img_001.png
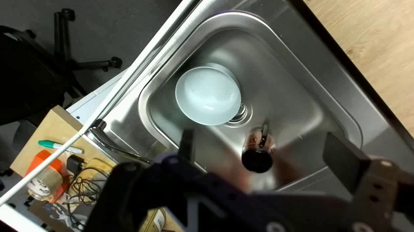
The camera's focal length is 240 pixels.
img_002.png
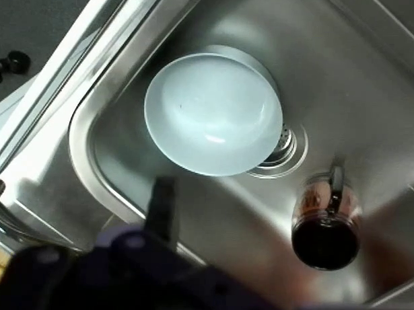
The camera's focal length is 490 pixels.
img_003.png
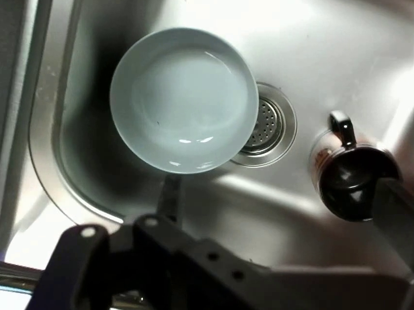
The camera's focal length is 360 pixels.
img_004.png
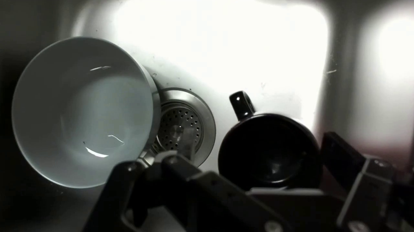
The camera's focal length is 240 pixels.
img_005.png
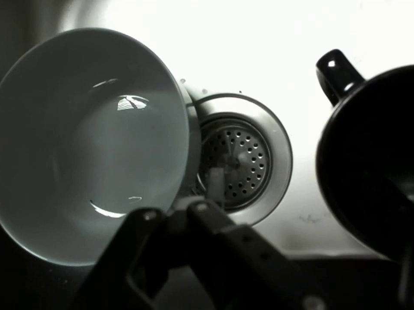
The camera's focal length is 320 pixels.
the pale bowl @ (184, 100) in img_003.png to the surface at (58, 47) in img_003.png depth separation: 14.4 cm
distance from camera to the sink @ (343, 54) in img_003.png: 46.0 cm
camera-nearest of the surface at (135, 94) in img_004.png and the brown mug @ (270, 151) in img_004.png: the brown mug @ (270, 151) in img_004.png
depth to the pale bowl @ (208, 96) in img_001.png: 71.1 cm
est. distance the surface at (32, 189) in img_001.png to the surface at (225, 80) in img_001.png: 64.6 cm
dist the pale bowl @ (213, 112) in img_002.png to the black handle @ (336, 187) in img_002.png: 19.8 cm
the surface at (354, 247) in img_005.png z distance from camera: 23.9 cm
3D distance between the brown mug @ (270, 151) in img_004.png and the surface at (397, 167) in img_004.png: 17.7 cm
